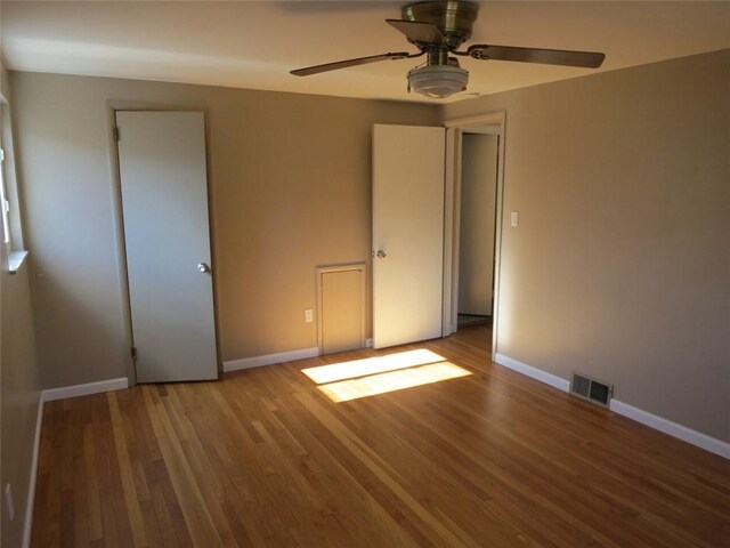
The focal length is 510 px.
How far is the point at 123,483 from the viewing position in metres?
2.61

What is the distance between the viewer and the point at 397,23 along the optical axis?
167cm

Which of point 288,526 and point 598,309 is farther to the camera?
point 598,309

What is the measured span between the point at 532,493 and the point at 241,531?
1.39 metres

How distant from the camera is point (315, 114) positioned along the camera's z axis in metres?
4.16

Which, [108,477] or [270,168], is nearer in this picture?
[108,477]

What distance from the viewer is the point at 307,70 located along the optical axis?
2174mm

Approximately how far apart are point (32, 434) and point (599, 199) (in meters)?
3.62

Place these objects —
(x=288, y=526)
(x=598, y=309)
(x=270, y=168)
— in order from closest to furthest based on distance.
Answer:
(x=288, y=526), (x=598, y=309), (x=270, y=168)

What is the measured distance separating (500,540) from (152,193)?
305cm

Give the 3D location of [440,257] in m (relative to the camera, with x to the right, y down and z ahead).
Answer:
(0.72, -0.16, 4.83)

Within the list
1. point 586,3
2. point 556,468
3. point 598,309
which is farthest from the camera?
point 598,309

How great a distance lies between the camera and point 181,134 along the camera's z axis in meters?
3.62

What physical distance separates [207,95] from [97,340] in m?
1.94

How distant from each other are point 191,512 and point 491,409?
6.51 ft

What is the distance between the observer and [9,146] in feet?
10.5

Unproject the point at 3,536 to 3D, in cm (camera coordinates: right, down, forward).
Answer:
(-119, 86, 169)

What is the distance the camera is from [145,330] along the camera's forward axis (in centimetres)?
377

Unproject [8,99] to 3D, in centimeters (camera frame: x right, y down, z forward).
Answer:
(-218, -106, 313)

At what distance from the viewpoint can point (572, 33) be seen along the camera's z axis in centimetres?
231

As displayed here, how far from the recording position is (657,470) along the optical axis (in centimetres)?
270

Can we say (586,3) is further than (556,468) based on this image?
No

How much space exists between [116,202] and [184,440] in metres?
1.70
